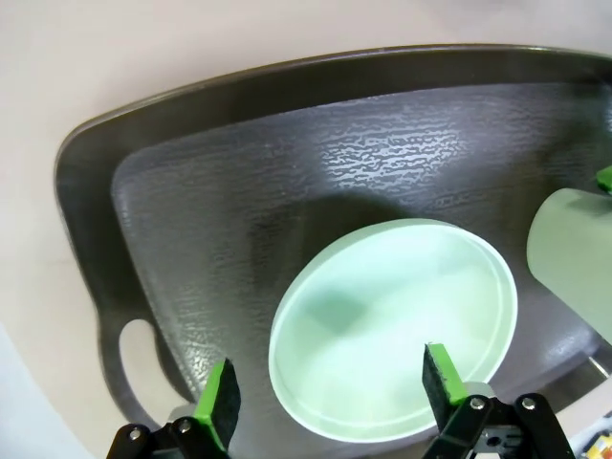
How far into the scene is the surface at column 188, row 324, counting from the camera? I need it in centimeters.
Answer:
18.2 cm.
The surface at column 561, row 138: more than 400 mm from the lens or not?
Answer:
No.
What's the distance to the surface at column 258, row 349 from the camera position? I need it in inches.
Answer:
7.5 in.
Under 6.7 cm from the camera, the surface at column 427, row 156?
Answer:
No.
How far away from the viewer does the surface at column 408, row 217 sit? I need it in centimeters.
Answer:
17.4 cm.
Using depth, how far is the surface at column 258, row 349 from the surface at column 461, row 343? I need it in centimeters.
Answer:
11.3 cm.
